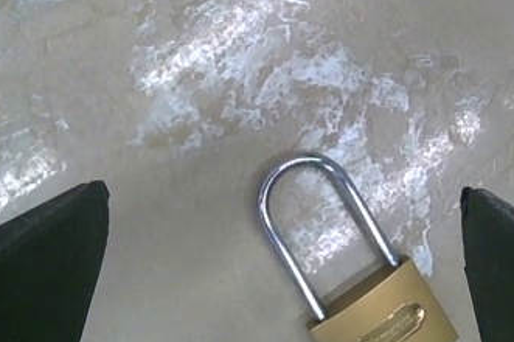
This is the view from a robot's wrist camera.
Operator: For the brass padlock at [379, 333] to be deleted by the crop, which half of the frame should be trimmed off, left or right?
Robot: Right
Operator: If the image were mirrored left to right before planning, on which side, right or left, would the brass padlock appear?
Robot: Left
